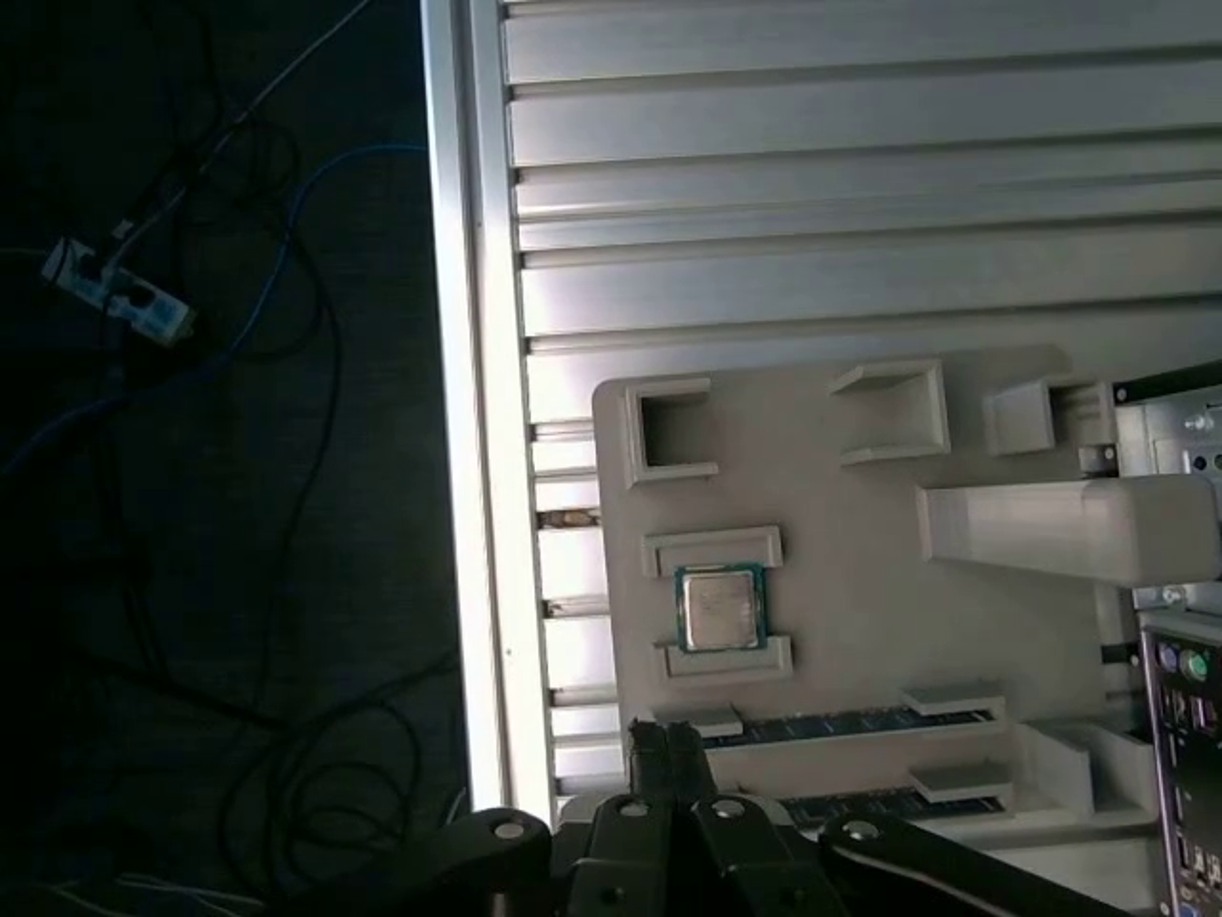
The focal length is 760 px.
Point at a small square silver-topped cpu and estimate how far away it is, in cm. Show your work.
Location: (718, 600)
Edges: (680, 610), (761, 607)
Size in the image = √((761 - 680)² + (610 - 607)²) = 81 px
Real size ≈ 3.4 cm
Depth = focal length × real size / size in the image = 760 × 3.4 / 81 = 31.9 cm
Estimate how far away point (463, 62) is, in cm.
35.3
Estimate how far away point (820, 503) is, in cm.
33.6
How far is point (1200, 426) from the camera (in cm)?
30.5
